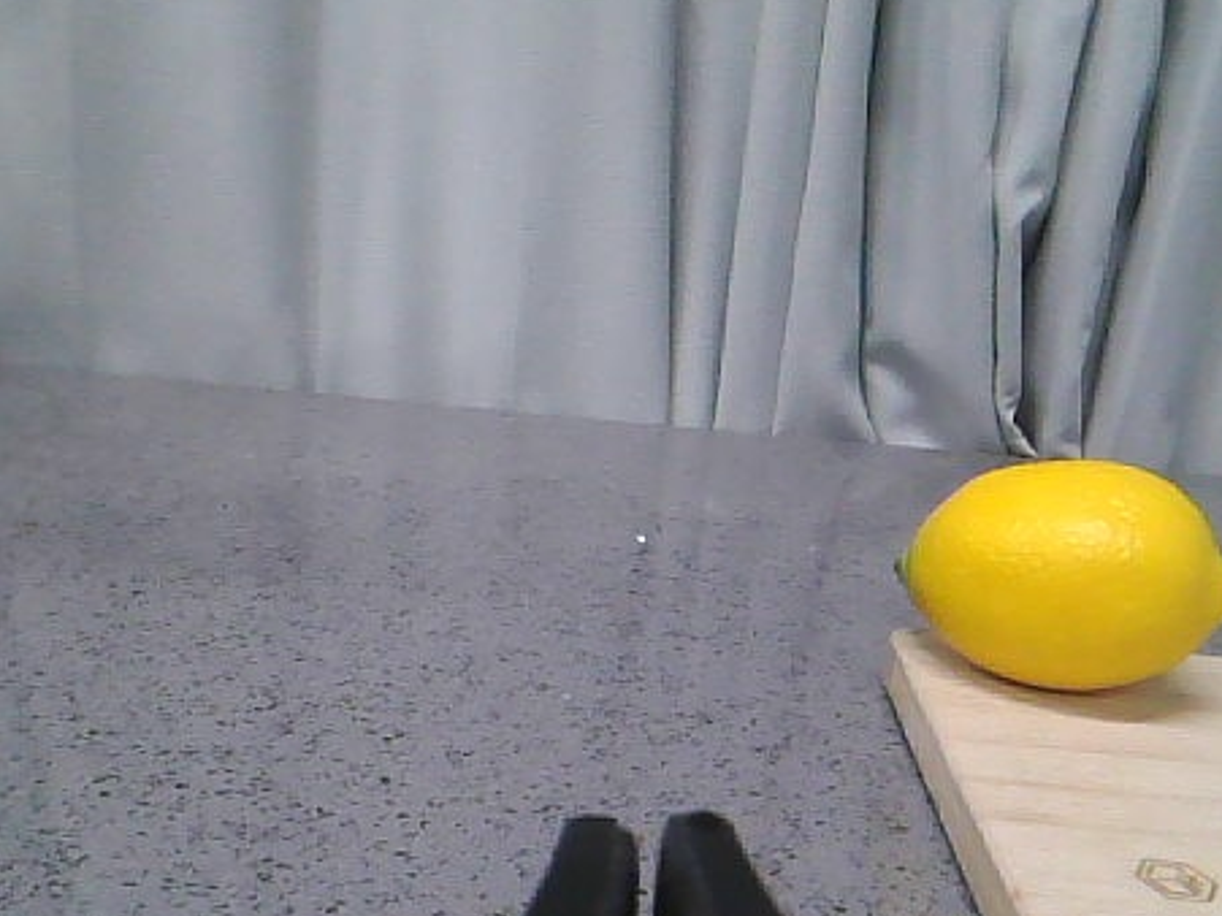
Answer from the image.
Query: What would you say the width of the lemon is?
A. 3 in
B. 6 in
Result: A.
